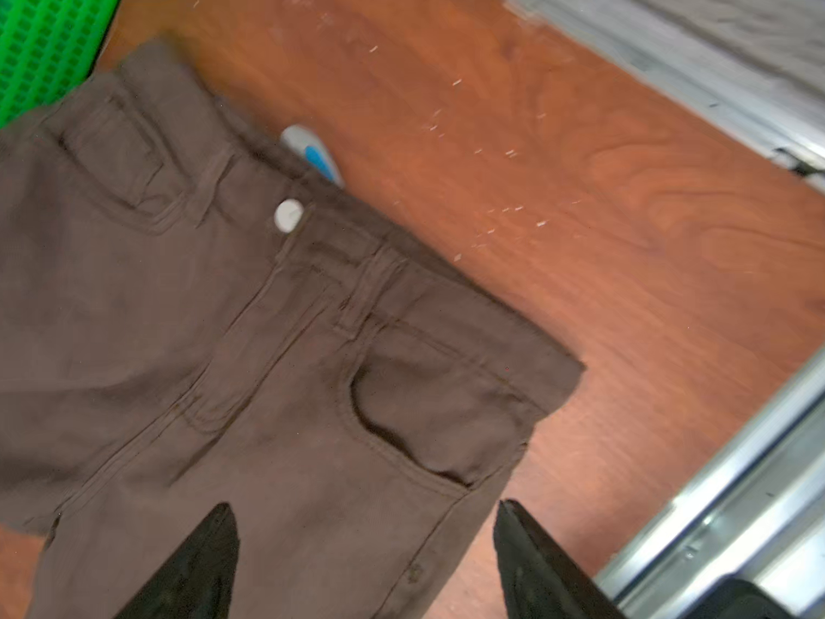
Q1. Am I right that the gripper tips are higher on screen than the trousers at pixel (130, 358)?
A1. No.

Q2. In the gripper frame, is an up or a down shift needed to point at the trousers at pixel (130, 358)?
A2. In the gripper's frame, the vertical direction toward the trousers at pixel (130, 358) is down.

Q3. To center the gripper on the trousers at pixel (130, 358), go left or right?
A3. Compared with the jaws, the trousers are off to the left.

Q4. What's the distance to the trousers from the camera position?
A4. The scene depth at the trousers is 25.3 centimetres.

